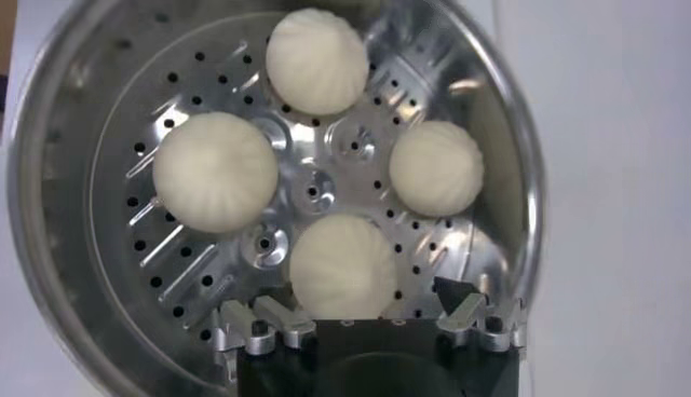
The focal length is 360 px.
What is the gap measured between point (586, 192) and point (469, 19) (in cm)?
28.5

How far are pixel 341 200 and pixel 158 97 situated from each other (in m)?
0.15

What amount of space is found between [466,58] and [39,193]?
281mm

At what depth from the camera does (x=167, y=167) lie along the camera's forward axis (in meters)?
0.21

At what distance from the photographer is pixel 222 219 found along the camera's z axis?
0.22 m

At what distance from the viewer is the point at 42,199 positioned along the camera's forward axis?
0.555 ft

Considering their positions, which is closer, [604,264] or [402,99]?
[402,99]

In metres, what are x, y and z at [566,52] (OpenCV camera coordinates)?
(0.281, -0.197, 0.454)

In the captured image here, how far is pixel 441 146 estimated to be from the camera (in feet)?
0.89

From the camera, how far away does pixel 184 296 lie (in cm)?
23.3

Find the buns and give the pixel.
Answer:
[342,264]

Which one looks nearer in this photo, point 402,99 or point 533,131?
point 533,131

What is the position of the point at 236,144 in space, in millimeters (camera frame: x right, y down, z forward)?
(-69, -38, 221)

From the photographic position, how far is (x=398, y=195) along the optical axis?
28.1 cm

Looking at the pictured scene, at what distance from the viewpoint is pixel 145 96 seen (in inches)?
9.49

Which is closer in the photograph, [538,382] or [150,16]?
[150,16]

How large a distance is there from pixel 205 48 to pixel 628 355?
0.50m

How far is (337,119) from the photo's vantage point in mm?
286
